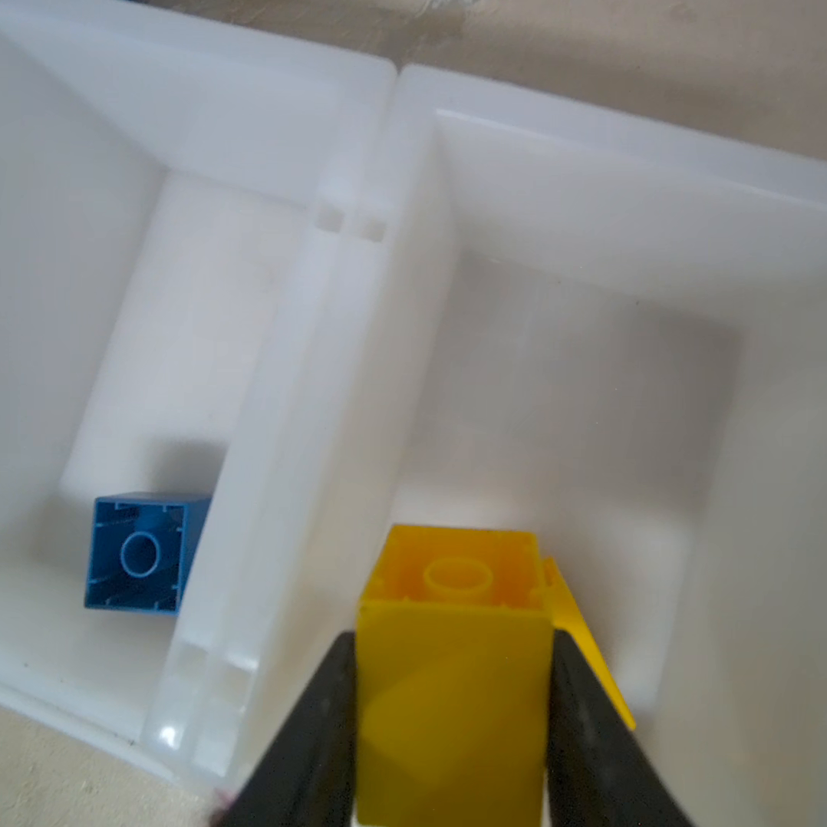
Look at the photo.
* **the yellow brick located at x=455, y=630 depth value (cm):** 8
* **horizontal and vertical gripper correction for the yellow brick located at x=455, y=630 (cm; count right and up as positive):** [0, 2]
* **Euclidean distance to the blue lego from fingertips (cm):** 12
